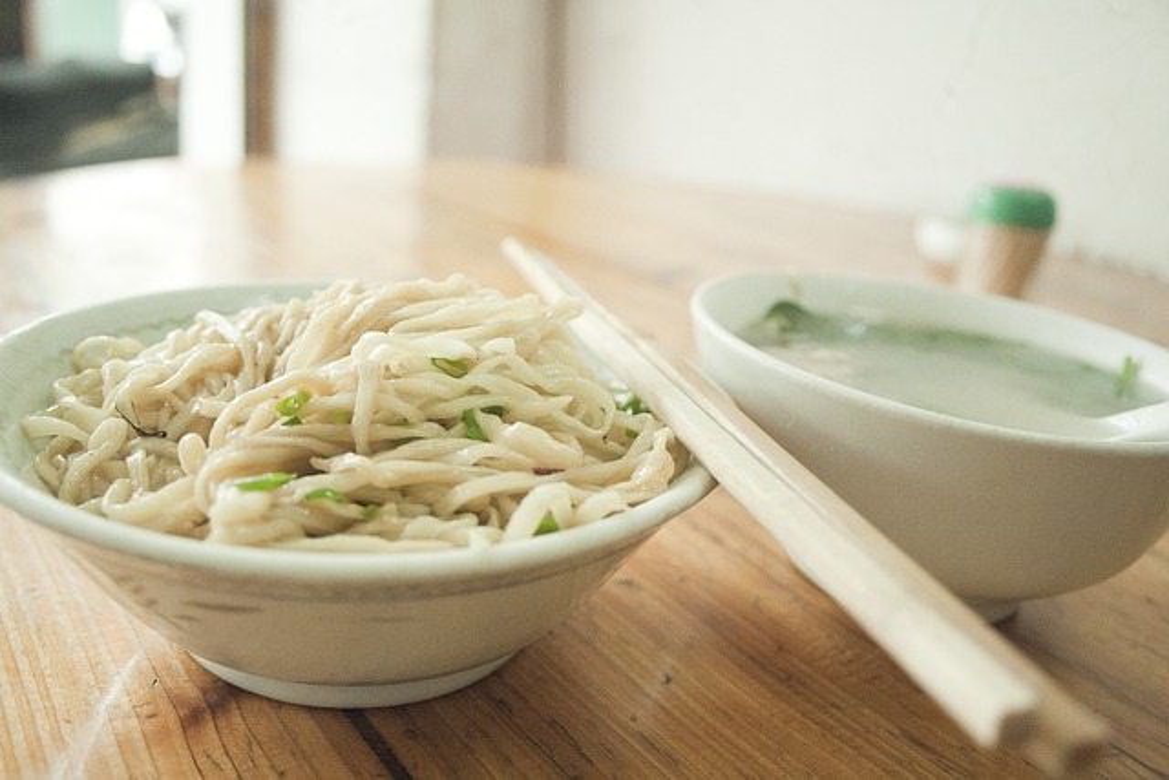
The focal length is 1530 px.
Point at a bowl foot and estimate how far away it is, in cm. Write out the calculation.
Location: (349, 693)
Endpoints: (203, 667), (510, 656)
Apparent size = √((510 - 203)² + (667 - 656)²) = 307 px
Real size ≈ 8.3 cm
Distance from the camera = focal length · real size / apparent size = 1530 · 8.3 / 307 = 41.4 cm
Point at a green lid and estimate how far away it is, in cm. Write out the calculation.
Location: (1012, 207)
Endpoints: (970, 201), (1054, 210)
Apparent size = √((1054 - 970)² + (210 - 201)²) = 84 px
Real size ≈ 4.4 cm
Distance from the camera = focal length · real size / apparent size = 1530 · 4.4 / 84 = 80.1 cm
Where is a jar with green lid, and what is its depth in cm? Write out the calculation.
Location: (1005, 238)
Endpoints: (981, 291), (1029, 187)
Apparent size = √((1029 - 981)² + (291 - 187)²) = 115 px
Real size ≈ 6.0 cm
Distance from the camera = focal length · real size / apparent size = 1530 · 6.0 / 115 = 79.8 cm
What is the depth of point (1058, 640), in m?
0.47
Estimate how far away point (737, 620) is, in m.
0.46
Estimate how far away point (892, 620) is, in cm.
33.8
